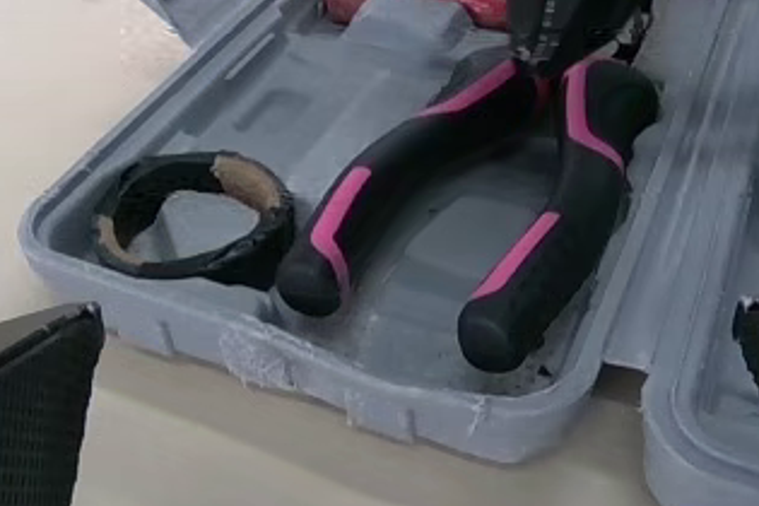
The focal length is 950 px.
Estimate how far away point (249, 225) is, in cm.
20.7
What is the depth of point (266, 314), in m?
0.180
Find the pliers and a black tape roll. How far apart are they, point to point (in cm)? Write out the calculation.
Pliers: at (601, 102), depth ≈ 20.7 cm
Black tape roll: at (128, 206), depth ≈ 20.8 cm
Gap in the image plane ≈ 10.6 cm
Depth gap = 20.8 - 20.7 = 0.1 cm
Distance = √(gap in the image plane² + depth gap²) = √(10.6² + 0.1²) = 10.6 cm
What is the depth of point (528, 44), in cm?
17.1
